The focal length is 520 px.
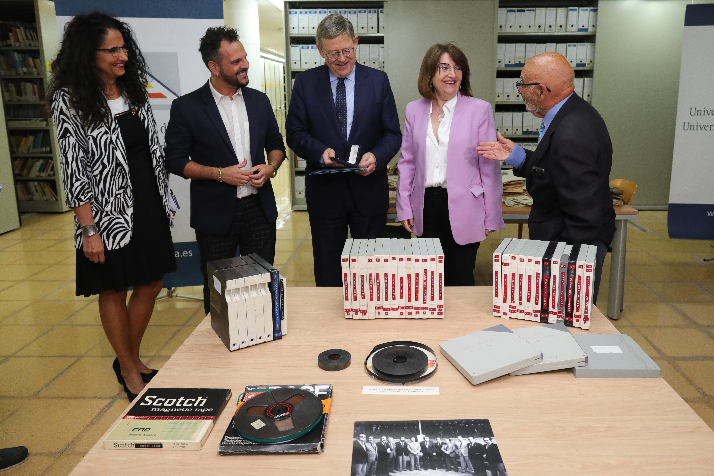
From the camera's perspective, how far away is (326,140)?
2.90 m

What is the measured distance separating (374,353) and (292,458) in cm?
53

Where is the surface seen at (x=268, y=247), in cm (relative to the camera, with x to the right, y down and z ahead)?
(-51, 5, 298)

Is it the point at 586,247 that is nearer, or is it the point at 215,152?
the point at 586,247

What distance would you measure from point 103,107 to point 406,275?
5.05ft

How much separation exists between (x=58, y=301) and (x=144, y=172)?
2.35m

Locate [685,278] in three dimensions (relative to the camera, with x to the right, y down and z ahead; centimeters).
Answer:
(285, 35, 455)

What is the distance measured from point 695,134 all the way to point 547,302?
12.8 feet

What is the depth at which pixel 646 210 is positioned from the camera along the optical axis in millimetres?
7086

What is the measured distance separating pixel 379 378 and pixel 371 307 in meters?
0.45

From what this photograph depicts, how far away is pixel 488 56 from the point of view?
680 centimetres

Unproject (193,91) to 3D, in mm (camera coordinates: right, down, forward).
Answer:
(-881, -790, 2828)

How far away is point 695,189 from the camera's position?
488 centimetres

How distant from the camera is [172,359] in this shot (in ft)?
5.66

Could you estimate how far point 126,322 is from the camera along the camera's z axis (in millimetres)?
2707

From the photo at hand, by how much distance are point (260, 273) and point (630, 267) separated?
13.7 ft

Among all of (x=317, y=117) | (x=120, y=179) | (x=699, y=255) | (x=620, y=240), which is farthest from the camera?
(x=699, y=255)

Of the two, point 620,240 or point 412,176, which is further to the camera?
point 620,240

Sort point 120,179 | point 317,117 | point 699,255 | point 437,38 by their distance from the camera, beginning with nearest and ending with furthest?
point 120,179, point 317,117, point 699,255, point 437,38

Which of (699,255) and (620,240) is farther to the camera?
(699,255)

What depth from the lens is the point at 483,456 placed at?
1220 millimetres

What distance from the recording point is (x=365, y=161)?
277 centimetres

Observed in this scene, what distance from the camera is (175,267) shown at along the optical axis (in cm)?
276
